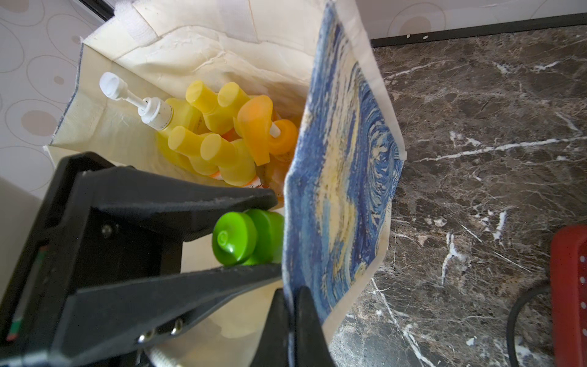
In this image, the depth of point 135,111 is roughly 27.2cm.
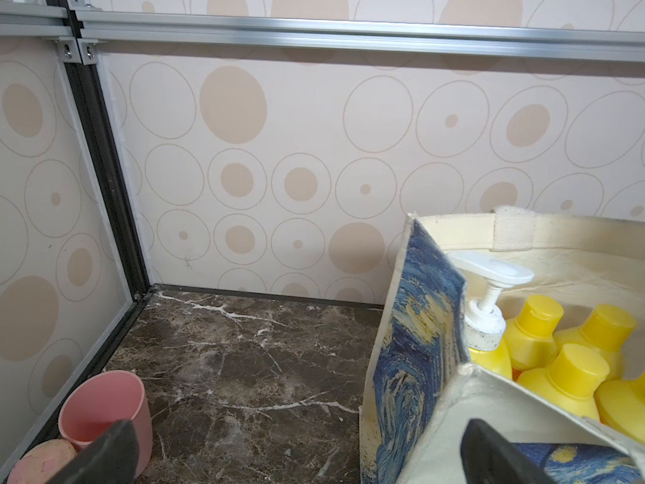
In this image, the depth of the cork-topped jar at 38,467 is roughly 24.9cm.
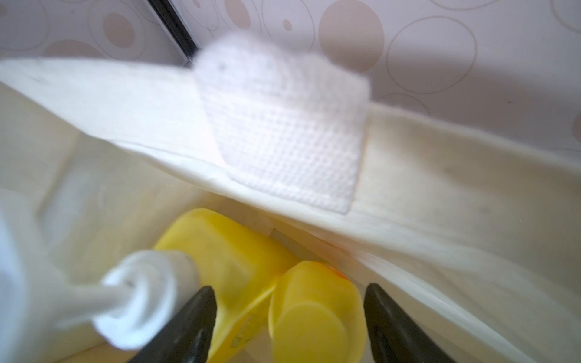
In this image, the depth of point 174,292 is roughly 8.3cm.
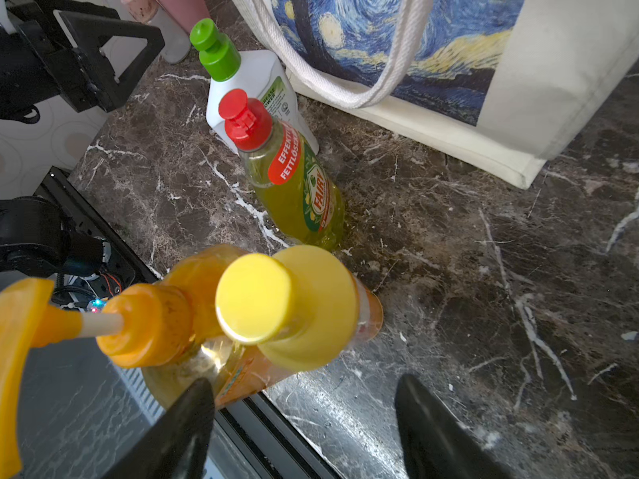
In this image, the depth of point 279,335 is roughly 9.0cm.
